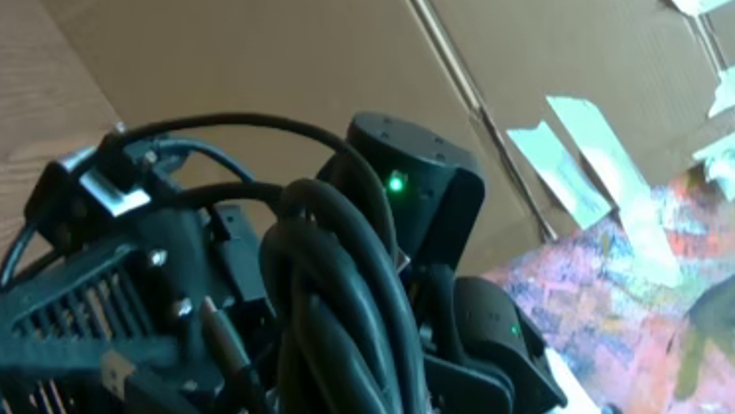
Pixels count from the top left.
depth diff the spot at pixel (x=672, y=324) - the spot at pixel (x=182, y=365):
70 cm
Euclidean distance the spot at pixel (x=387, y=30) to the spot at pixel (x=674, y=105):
40 cm
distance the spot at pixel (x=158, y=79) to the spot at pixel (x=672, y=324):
82 cm
